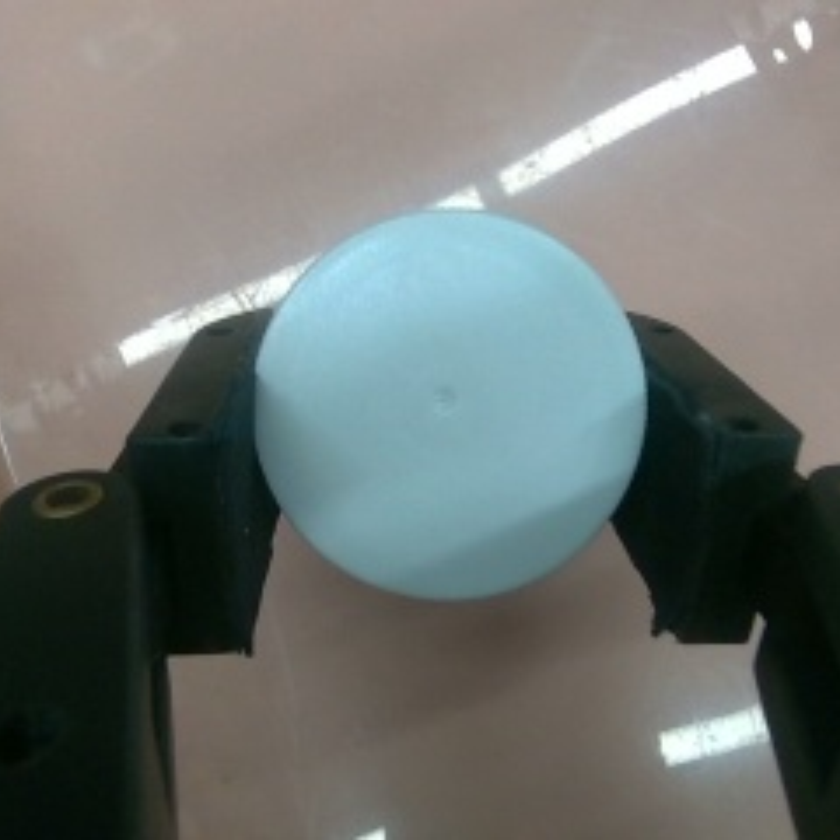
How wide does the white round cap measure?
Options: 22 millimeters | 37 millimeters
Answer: 37 millimeters
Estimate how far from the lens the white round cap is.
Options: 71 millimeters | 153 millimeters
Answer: 71 millimeters
